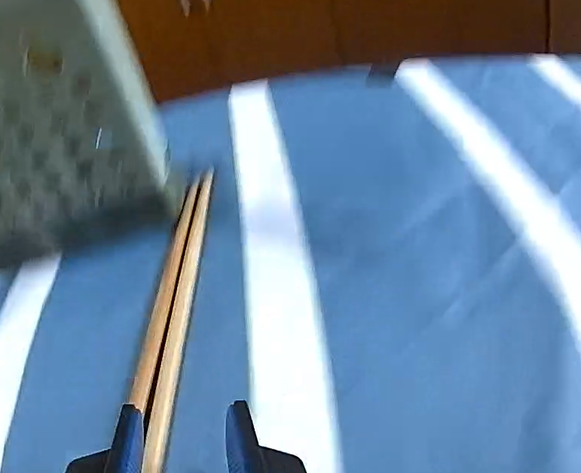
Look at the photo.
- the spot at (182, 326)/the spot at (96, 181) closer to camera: spot at (182, 326)
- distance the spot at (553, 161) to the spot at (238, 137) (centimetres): 19.6
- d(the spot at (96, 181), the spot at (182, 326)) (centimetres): 8.6
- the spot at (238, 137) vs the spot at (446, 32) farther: spot at (446, 32)
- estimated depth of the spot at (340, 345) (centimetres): 17.1
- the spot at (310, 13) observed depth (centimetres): 124.7
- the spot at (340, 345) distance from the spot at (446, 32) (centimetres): 145.3
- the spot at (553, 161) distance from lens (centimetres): 23.9
